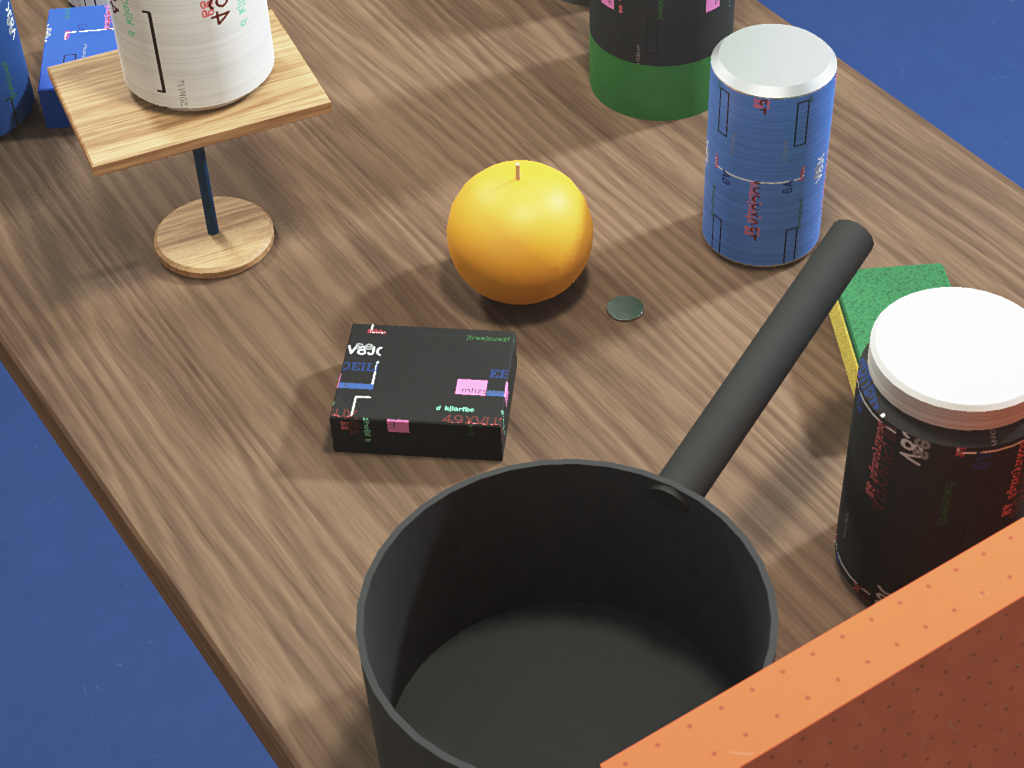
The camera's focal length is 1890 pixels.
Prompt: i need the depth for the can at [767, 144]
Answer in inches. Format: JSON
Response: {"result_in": 39.0}

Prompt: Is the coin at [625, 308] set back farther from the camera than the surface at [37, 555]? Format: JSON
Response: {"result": false}

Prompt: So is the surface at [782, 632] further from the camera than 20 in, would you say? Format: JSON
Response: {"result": true}

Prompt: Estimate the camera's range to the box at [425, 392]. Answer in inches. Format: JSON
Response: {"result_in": 37.5}

